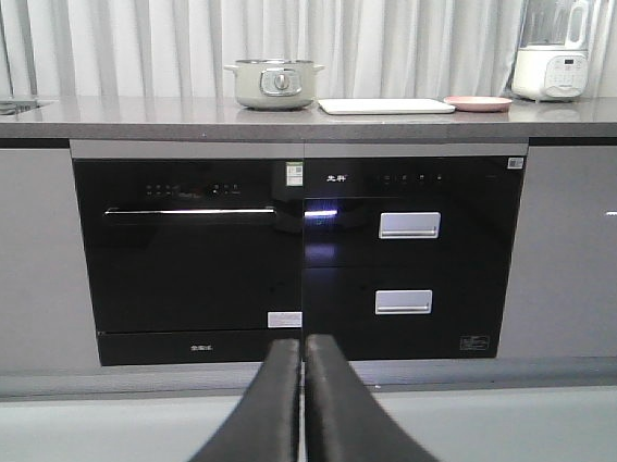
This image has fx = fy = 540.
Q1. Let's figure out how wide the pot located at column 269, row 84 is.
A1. 0.14 m

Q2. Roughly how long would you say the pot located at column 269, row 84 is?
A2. I make the pot located at column 269, row 84 about 0.23 m.

